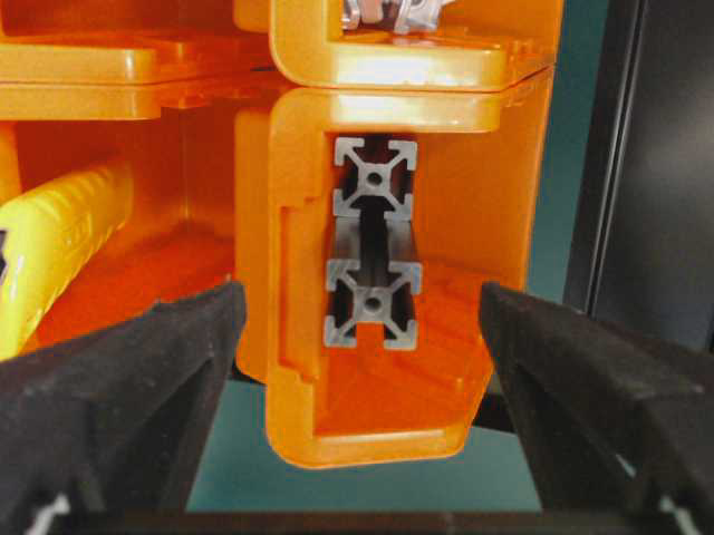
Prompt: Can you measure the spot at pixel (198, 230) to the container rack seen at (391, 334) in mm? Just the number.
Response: 225

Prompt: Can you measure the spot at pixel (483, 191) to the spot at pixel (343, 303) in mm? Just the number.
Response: 181

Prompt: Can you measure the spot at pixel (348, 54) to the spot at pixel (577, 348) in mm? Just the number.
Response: 91

